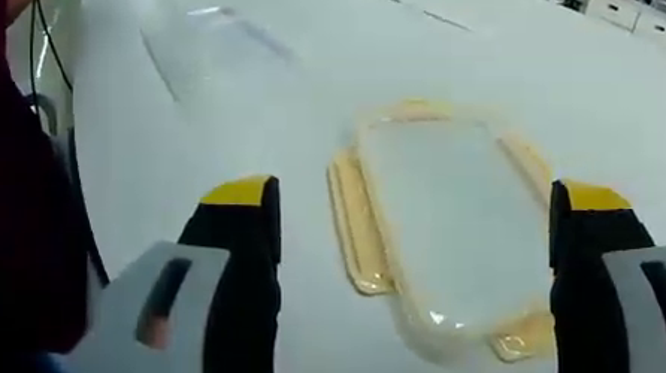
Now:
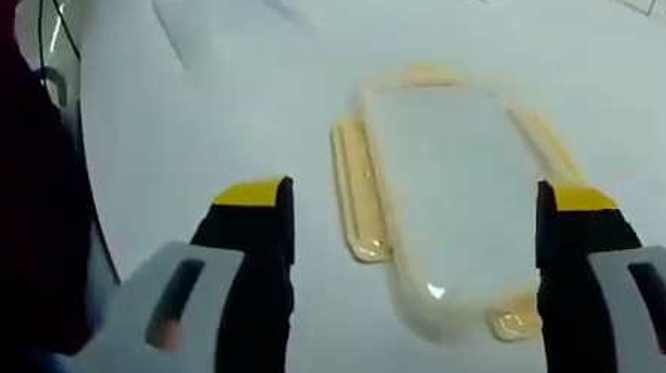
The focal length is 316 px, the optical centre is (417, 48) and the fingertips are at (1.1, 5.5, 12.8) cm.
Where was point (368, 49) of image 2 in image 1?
[358, 84]
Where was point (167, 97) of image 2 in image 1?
[160, 133]
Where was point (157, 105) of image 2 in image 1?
[150, 140]
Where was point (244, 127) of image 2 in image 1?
[239, 164]
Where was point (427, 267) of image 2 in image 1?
[427, 295]
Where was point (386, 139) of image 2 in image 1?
[381, 175]
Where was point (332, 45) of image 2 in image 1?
[323, 80]
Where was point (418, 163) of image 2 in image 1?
[414, 197]
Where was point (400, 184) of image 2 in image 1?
[398, 218]
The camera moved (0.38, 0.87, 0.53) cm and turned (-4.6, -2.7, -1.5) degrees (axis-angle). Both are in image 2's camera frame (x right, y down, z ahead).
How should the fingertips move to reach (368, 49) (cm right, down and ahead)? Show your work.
Same point in image 1: (358, 84)
Lens distortion: small
Corrected for the turn = (358, 84) rotated by (4.6, 2.7, 1.5) degrees = (373, 57)
Parallax in y = 57 − 49 = 8 px, too small to triangulate
Depth by eye ≈ 32.3 cm
Right of the camera = (x − centre x) × depth ÷ focal length = (368 − 417) × 32.3 ÷ 316 = -5.0 cm
Down from the camera = (y − centre y) × depth ÷ focal length = (49 − 48) × 32.3 ÷ 316 = 0.1 cm
Offset = (right, down, depth) − fingertips = (-5.0, 0.1, 32.3) − (1.1, 5.5, 12.8) = (-6.1, -5.4, 19.5) cm
Would the fingertips close on that exact spot? no
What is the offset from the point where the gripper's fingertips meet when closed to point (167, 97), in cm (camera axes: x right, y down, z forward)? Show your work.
Same point in image 1: (160, 133)
Lens distortion: too large to triangulate
Depth by eye ≈ 19.4 cm
Right of the camera ≈ -20.2 cm
Down from the camera ≈ 4.0 cm
Offset = (right, down, depth) − fingertips = (-20.2, 4.0, 19.4) − (1.1, 5.5, 12.8) = (-21.3, -1.5, 6.6) cm
Would the fingertips close on that exact spot? no
